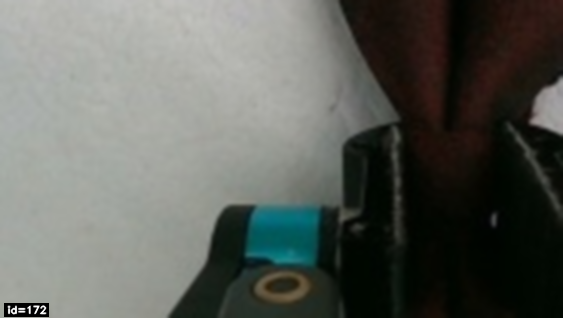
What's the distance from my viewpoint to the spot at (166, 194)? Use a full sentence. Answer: In camera coordinates, the spot at (166, 194) has a depth of 11.3 centimetres.
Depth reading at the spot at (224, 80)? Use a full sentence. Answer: The spot at (224, 80) is at a depth of 11.3 centimetres.
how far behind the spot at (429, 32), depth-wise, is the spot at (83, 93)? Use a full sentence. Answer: The spot at (83, 93) is farther from the camera than the spot at (429, 32) by 3.0 centimetres.
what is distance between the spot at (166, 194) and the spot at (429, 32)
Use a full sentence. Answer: The segment joining the spot at (166, 194) and the spot at (429, 32) has a length of 5.3 centimetres.
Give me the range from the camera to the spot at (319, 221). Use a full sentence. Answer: Along the camera's viewing axis, the spot at (319, 221) is 8.3 centimetres out.
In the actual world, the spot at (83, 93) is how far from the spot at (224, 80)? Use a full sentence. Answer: In the real scene, the spot at (83, 93) and the spot at (224, 80) are separated by 2.2 centimetres, point to point.
